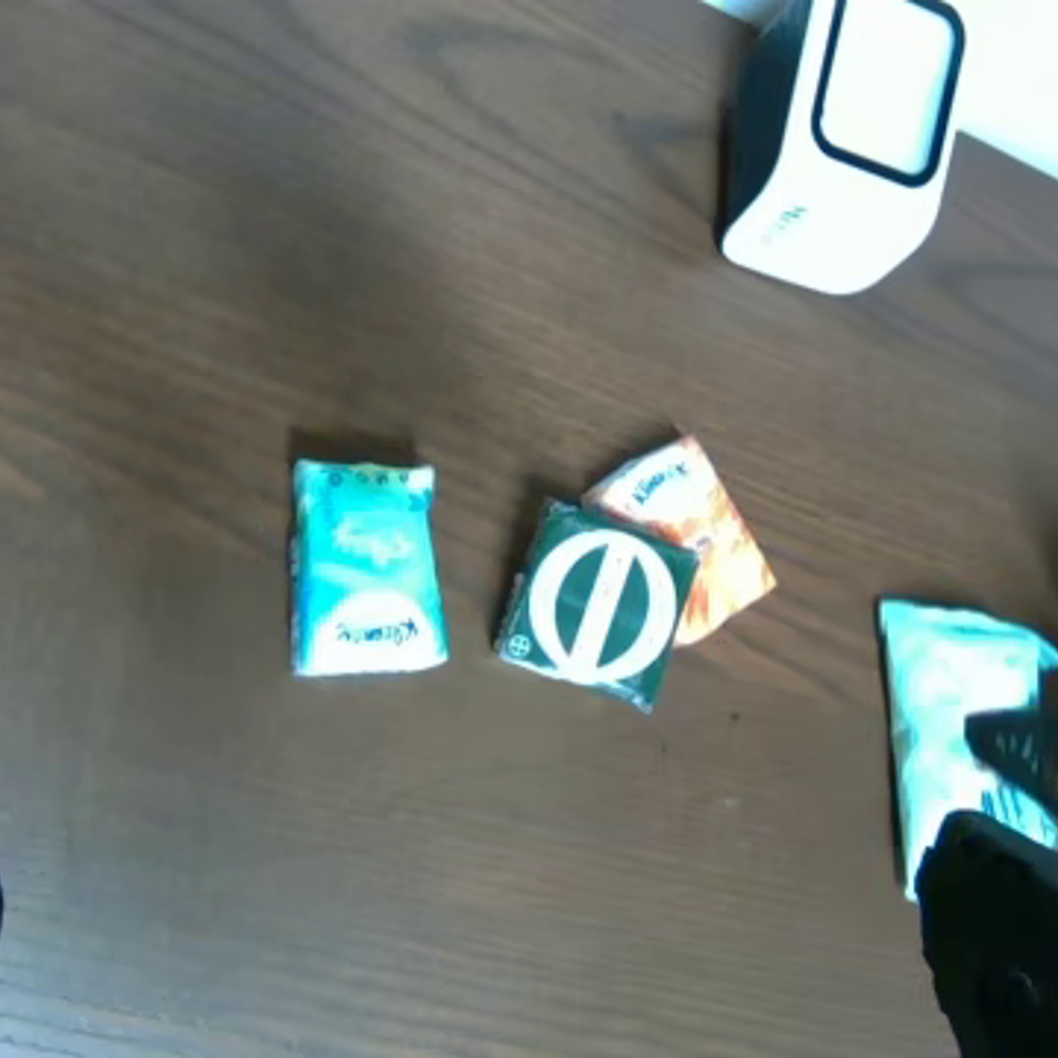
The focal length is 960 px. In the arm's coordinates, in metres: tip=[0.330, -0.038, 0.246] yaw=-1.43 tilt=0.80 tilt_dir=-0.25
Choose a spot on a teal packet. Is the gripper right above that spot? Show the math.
Teal packet: pixel (368, 601)
Spot straight below the gripper: (172, 812)
Offset right in the picture ≈ 0.056 m
Offset up in the picture ≈ 0.071 m
Picture right, in the arm's axes = (cos(yaw), sin(yaw)) = (cos(-1.43), sin(-1.43)) = (0.140, -0.990)
Picture up, in the arm's axes = (-sin(yaw), cos(yaw)) = (0.990, 0.140)
Move = offset right × picture right + offset up × picture up = 0.056 × (0.140, -0.990) + 0.071 × (0.990, 0.140) = (0.078, -0.045) m
New position = tip + move = (0.330, -0.038) + (0.078, -0.045) = (0.408, -0.083) m
Distance to move = √(0.078² + (-0.045)²) = 0.090 m
Lined up (within 0.02 m)? 0.090 ≥ 0.02, so no
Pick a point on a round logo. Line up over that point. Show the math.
Round logo: pixel (630, 559)
Spot straight below the gripper: (172, 812)
Offset right in the picture ≈ 0.154 m
Offset up in the picture ≈ 0.093 m
Picture right, in the arm's axes = (cos(yaw), sin(yaw)) = (cos(-1.43), sin(-1.43)) = (0.140, -0.990)
Picture up, in the arm's axes = (-sin(yaw), cos(yaw)) = (0.990, 0.140)
Move = offset right × picture right + offset up × picture up = 0.154 × (0.140, -0.990) + 0.093 × (0.990, 0.140) = (0.114, -0.139) m
New position = tip + move = (0.330, -0.038) + (0.114, -0.139) = (0.444, -0.177) m
Distance to move = √(0.114² + (-0.139)²) = 0.180 m
Lined up already (within 0.02 m)? 0.180 ≥ 0.02, so no
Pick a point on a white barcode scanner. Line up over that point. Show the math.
White barcode scanner: pixel (839, 160)
Spot straight below the gripper: (172, 812)
Offset right in the picture ≈ 0.248 m
Offset up in the picture ≈ 0.276 m
Picture right, in the arm's axes = (cos(yaw), sin(yaw)) = (cos(-1.43), sin(-1.43)) = (0.140, -0.990)
Picture up, in the arm's axes = (-sin(yaw), cos(yaw)) = (0.990, 0.140)
Move = offset right × picture right + offset up × picture up = 0.248 × (0.140, -0.990) + 0.276 × (0.990, 0.140) = (0.308, -0.207) m
New position = tip + move = (0.330, -0.038) + (0.308, -0.207) = (0.638, -0.245) m
Distance to move = √(0.308² + (-0.207)²) = 0.371 m
Lined up already (within 0.02 m)? 0.371 ≥ 0.02, so no
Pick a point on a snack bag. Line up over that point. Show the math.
Snack bag: pixel (662, 495)
Spot straight below the gripper: (172, 812)
Offset right in the picture ≈ 0.178 m
Offset up in the picture ≈ 0.126 m
Picture right, in the arm's axes = (cos(yaw), sin(yaw)) = (cos(-1.43), sin(-1.43)) = (0.140, -0.990)
Picture up, in the arm's axes = (-sin(yaw), cos(yaw)) = (0.990, 0.140)
Move = offset right × picture right + offset up × picture up = 0.178 × (0.140, -0.990) + 0.126 × (0.990, 0.140) = (0.150, -0.159) m
New position = tip + move = (0.330, -0.038) + (0.150, -0.159) = (0.480, -0.197) m
Distance to move = √(0.150² + (-0.159)²) = 0.219 m
Lined up already (within 0.02 m)? 0.219 ≥ 0.02, so no
